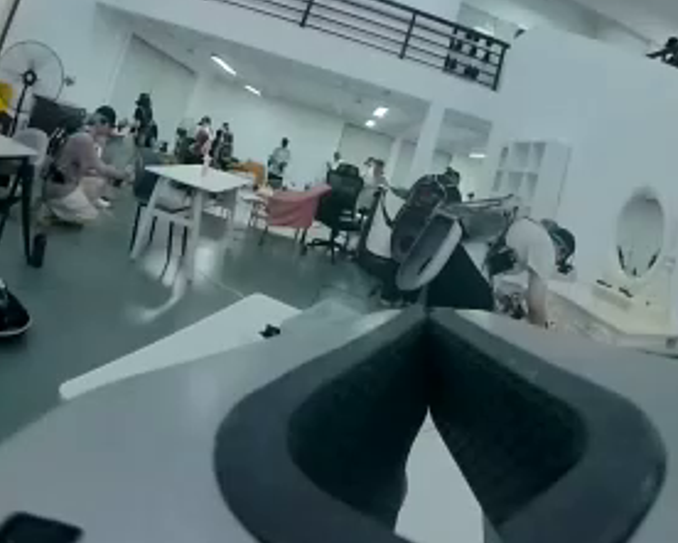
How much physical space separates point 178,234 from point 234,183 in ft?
2.556

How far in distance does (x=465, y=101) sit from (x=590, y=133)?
2.523 metres

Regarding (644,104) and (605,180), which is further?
(605,180)

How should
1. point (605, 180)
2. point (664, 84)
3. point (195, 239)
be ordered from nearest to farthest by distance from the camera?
point (664, 84) < point (605, 180) < point (195, 239)

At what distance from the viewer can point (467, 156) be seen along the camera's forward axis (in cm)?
592.9

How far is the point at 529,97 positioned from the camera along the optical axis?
142.99 inches

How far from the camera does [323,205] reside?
473.1 cm

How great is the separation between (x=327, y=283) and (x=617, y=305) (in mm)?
2588

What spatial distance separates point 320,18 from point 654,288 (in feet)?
16.368

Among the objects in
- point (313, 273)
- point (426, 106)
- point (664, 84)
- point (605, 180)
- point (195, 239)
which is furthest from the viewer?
point (426, 106)

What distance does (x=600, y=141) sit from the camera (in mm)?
2395

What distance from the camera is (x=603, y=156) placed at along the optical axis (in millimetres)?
2364

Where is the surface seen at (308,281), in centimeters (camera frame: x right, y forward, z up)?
(-29.8, 377.9, -9.9)

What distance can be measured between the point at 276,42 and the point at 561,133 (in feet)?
12.796

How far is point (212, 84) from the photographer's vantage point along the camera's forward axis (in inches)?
272.66

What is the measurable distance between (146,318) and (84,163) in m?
1.563

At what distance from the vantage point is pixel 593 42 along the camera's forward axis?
246.3 cm

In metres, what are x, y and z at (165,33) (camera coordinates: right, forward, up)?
(-2.919, 4.886, 3.449)

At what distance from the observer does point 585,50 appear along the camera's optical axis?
2.569 metres

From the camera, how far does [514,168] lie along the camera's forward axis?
132.94 inches

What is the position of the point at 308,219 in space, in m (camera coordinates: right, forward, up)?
(-0.377, 4.537, 0.605)

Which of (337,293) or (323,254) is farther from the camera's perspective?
(323,254)

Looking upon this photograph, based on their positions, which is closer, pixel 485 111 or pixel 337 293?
pixel 337 293
